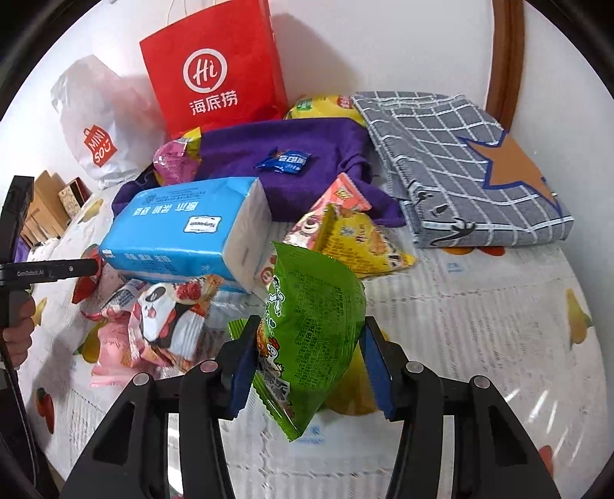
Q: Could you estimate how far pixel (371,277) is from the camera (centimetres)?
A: 18.0
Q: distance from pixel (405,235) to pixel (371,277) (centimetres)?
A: 5.9
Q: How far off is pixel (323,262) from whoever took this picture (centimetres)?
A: 9.6
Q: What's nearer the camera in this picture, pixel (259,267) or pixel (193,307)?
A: pixel (193,307)
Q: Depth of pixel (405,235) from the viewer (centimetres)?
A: 20.4
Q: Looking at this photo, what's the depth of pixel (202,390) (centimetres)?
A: 6.1
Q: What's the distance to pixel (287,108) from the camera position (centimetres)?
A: 38.2
